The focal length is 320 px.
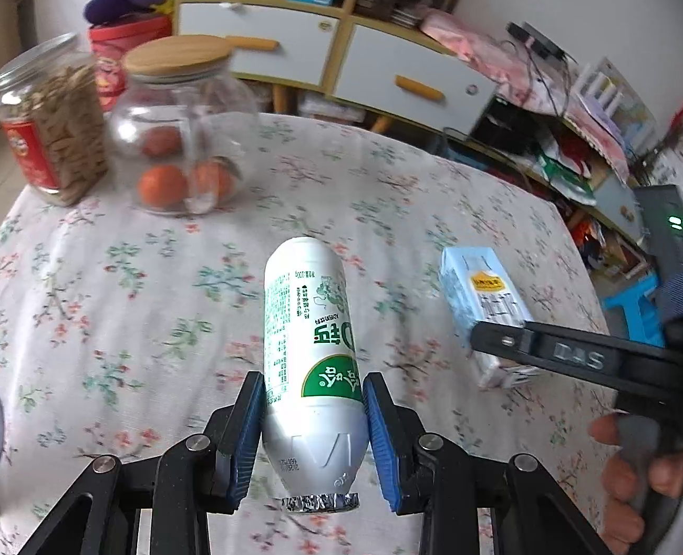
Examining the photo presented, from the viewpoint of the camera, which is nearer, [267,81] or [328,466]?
[328,466]

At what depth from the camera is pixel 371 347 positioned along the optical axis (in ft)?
0.779

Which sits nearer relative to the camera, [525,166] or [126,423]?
[126,423]

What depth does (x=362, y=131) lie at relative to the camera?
1.317 ft

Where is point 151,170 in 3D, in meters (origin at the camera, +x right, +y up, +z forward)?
(-0.145, 0.085, 0.208)

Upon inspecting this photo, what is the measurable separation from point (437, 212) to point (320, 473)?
0.329 metres

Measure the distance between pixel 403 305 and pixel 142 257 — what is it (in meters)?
0.220

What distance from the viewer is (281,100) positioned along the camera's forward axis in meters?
0.796

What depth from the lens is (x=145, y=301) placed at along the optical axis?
20.3cm

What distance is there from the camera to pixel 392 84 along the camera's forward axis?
70.1 cm

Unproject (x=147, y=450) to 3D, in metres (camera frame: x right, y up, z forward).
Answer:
(-0.119, -0.106, 0.151)

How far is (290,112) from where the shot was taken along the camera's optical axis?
0.840 meters

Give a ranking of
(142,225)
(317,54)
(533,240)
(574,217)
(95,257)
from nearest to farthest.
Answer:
(95,257)
(142,225)
(533,240)
(317,54)
(574,217)

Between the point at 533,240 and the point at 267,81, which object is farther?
the point at 267,81

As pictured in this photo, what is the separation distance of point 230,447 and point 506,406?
0.864ft

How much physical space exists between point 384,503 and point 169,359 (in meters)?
0.175

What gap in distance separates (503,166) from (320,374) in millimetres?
1047

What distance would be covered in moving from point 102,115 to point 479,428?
0.459 m

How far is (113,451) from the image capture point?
142 mm

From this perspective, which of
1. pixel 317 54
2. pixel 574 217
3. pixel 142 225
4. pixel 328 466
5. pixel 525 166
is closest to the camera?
pixel 328 466

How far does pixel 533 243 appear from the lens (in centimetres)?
40.1

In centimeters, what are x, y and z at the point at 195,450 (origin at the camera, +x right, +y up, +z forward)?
(-3.6, -4.3, 6.6)

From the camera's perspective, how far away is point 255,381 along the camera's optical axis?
103 mm
